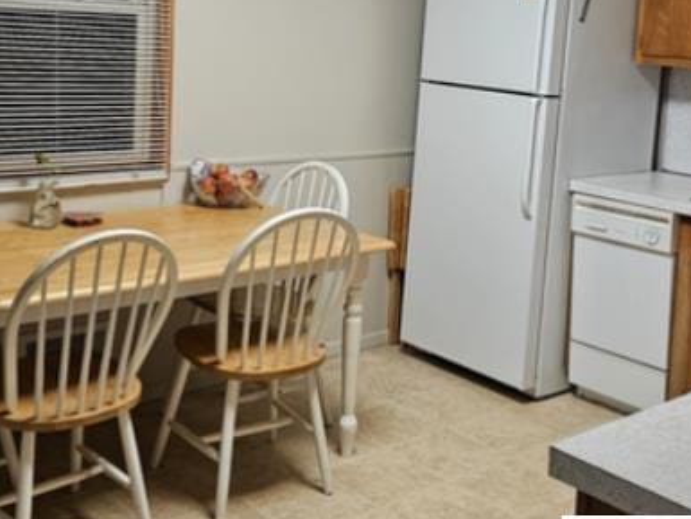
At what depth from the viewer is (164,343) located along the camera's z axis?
412 centimetres

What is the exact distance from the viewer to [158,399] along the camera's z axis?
13.5 ft

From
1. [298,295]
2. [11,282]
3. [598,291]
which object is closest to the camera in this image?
[11,282]

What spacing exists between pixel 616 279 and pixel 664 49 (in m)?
0.92

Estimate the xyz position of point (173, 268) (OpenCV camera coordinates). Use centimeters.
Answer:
(-45, 2, 280)

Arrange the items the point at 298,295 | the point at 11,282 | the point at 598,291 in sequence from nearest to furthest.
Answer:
the point at 11,282
the point at 298,295
the point at 598,291

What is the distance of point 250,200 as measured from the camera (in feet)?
13.1

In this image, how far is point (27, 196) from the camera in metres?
3.63

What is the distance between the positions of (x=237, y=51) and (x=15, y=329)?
180 centimetres

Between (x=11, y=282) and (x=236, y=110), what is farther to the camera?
(x=236, y=110)

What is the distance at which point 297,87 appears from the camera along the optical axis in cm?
430

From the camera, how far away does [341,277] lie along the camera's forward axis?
3.40m

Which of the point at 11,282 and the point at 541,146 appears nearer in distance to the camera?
the point at 11,282

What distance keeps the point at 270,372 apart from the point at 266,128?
1.38 meters

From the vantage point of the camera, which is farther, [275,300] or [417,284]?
[417,284]

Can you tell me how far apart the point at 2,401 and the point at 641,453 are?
176 cm

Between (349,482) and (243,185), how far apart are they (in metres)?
1.16

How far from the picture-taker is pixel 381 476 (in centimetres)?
354

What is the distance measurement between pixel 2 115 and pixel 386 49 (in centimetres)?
172

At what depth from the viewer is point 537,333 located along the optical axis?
167 inches

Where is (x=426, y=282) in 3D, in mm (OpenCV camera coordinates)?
(348, 100, 4609)

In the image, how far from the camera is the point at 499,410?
13.7ft

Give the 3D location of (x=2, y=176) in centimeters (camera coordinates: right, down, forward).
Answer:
(-112, -27, 356)
